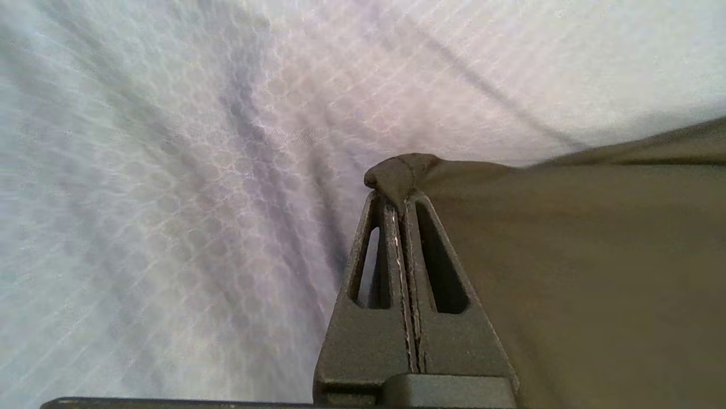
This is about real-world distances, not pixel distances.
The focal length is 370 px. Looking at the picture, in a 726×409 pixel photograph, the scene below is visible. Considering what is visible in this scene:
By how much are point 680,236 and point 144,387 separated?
0.776 feet

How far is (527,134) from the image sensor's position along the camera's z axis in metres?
0.198

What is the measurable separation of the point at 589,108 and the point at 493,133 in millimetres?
52

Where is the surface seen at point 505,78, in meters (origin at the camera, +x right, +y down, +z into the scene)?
(0.079, -0.073, 0.203)

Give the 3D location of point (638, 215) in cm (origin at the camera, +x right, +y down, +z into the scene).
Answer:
(13.1, 0.2, 17.4)

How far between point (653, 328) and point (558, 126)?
10.6 centimetres

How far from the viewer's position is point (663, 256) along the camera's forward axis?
171 mm

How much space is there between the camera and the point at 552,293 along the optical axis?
0.546 feet

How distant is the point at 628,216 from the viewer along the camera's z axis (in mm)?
173

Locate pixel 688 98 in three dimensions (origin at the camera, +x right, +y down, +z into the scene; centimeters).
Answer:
(16.8, -5.8, 19.0)

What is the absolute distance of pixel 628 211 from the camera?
0.173m

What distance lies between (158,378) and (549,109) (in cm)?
21.8

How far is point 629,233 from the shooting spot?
172mm

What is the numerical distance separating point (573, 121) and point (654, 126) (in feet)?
0.123

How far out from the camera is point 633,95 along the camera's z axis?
195 mm

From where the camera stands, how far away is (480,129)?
0.664 feet

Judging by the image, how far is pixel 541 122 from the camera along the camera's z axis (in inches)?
7.71
